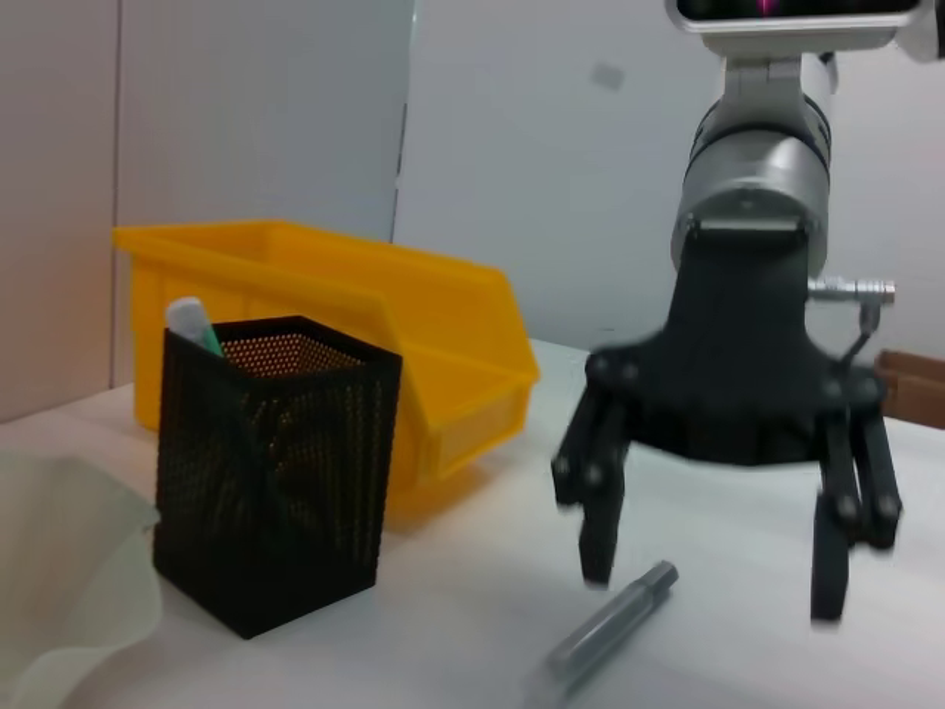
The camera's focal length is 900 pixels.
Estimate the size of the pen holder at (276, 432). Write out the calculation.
Real size ≈ 13.5 cm
Opposite edges: (268, 629), (284, 318)
Size in the image = √((284 - 268)² + (629 - 318)²) = 311 px
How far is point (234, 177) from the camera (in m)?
0.682
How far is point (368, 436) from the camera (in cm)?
36.9
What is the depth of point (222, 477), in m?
0.350
